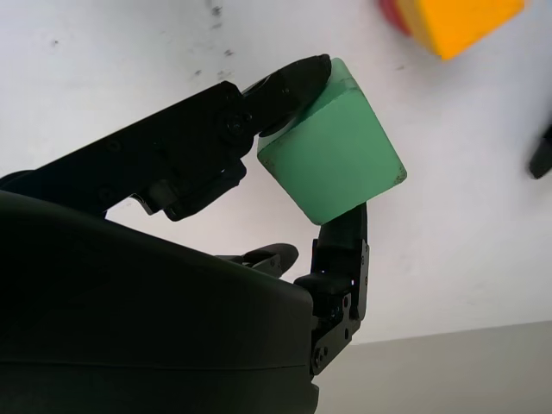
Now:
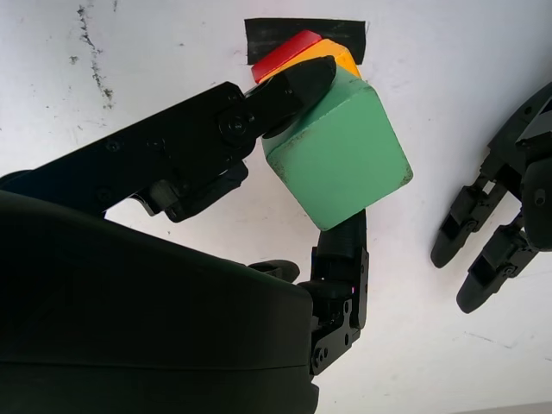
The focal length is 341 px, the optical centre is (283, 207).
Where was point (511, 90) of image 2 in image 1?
out of view
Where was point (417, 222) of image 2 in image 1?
[517, 127]
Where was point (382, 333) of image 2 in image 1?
[466, 247]
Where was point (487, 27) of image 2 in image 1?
out of view
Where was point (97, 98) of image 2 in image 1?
[207, 18]
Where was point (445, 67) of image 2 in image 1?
out of view
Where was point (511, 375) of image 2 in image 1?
out of view
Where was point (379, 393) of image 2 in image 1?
[457, 307]
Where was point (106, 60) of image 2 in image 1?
out of view
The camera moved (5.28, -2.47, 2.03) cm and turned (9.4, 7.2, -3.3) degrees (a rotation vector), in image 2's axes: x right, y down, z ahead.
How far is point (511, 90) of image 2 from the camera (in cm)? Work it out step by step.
Same point in image 1: out of view, so can't triangulate
Depth by eye ≈ 28.2 cm
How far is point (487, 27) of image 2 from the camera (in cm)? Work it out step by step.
Same point in image 1: out of view, so can't triangulate
Depth by eye ≈ 25.3 cm
